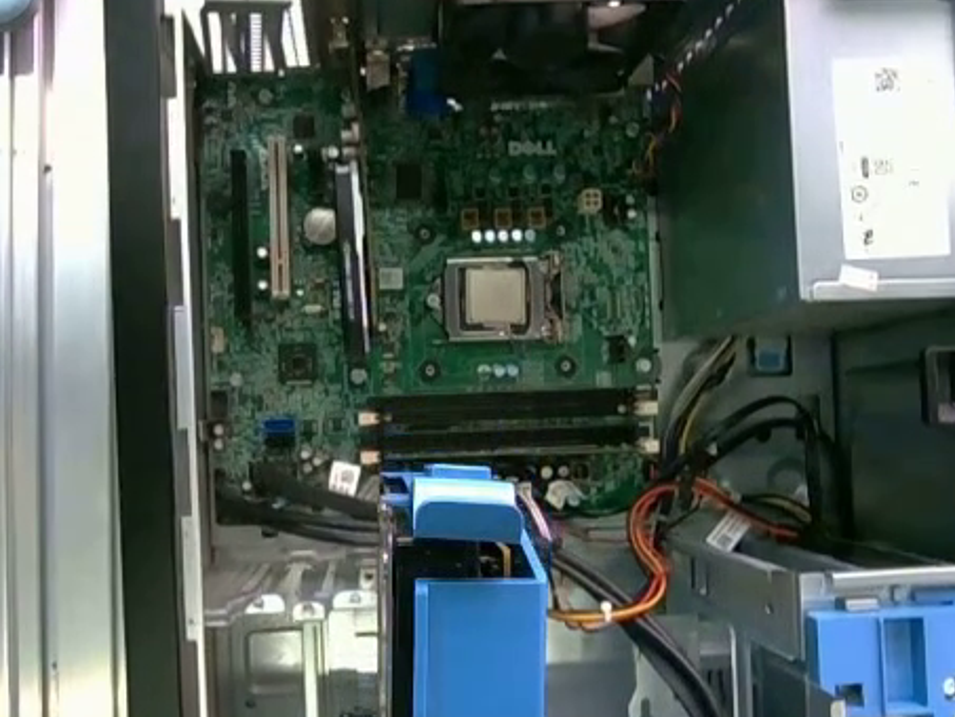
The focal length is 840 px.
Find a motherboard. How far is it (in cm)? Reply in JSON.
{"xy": [431, 285], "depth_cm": 45.4}
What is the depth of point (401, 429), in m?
0.45
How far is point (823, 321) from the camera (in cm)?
39.1
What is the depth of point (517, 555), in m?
0.14
